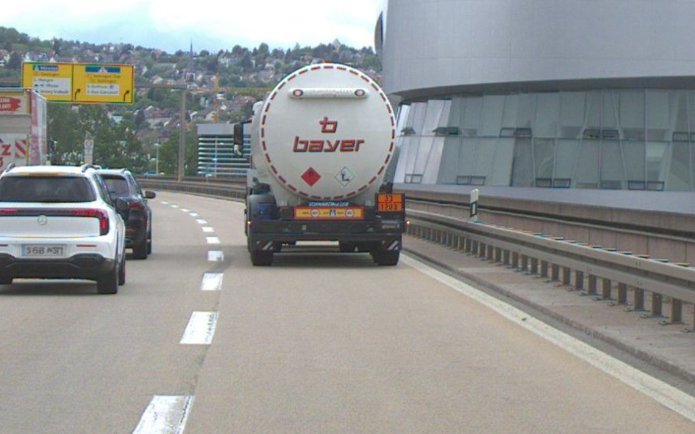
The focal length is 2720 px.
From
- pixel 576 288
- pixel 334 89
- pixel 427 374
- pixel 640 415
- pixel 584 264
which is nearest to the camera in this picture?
pixel 640 415

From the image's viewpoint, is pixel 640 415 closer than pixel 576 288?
Yes

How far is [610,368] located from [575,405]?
3.35m

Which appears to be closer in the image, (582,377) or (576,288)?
(582,377)

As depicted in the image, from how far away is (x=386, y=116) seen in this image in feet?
145

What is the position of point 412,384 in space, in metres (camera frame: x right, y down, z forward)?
(0.47, 1.21, 19.83)

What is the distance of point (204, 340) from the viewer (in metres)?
24.8

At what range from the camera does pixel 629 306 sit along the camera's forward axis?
29.8 meters

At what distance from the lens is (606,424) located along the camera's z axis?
17001 mm

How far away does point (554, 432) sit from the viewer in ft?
53.7

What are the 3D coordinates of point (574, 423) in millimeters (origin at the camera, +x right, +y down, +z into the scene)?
(1411, 1277, 16990)

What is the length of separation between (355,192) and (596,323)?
16949 mm

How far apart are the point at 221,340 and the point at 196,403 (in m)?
6.65

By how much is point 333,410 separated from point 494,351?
20.1ft

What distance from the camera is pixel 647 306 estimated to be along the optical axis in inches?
1173

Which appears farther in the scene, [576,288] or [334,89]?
[334,89]

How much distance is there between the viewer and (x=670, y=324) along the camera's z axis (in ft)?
87.1

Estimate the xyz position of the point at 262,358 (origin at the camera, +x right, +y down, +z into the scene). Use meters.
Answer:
(-0.71, 1.17, 22.53)

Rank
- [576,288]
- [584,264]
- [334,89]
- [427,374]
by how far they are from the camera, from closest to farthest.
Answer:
[427,374] → [576,288] → [584,264] → [334,89]

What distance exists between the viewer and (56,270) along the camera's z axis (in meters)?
33.8

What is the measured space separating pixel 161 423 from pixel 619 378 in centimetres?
509

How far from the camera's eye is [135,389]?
63.2 ft

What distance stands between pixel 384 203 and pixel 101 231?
36.4ft
